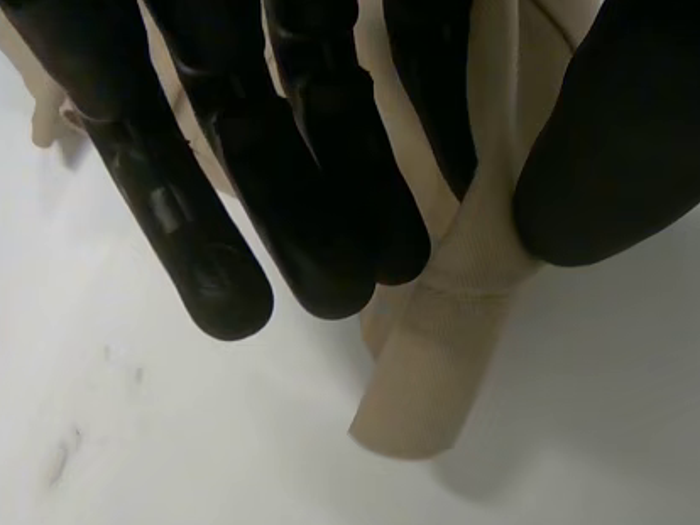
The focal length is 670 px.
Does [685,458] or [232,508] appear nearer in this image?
[685,458]

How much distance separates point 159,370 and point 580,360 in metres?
0.152

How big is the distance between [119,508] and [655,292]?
18.9cm

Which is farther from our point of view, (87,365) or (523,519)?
(87,365)

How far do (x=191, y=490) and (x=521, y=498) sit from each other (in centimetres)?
11.3

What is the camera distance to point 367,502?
0.554 ft

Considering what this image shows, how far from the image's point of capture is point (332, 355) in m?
0.194

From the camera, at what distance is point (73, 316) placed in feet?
0.931

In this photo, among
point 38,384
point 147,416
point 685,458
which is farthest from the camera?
point 38,384

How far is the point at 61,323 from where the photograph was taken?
0.288m

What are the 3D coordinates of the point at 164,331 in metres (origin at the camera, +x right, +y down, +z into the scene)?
(-0.066, 0.025, 0.244)

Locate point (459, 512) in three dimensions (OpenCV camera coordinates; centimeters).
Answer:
(2.6, 6.0, 15.3)

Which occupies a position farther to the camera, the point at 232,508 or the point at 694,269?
the point at 232,508

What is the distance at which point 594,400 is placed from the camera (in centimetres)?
14.3

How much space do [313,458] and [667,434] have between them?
0.095 m

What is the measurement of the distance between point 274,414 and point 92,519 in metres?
0.091

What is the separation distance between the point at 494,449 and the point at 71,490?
17.3 cm

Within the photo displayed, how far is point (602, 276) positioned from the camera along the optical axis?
0.492 ft

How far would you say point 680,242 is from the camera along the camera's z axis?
14.3 cm

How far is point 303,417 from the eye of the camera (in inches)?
7.56

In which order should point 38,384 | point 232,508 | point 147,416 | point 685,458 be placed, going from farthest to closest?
point 38,384
point 147,416
point 232,508
point 685,458

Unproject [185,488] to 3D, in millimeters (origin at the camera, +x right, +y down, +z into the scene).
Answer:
(-53, 73, 213)

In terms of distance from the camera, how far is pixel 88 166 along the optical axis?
1.031 feet
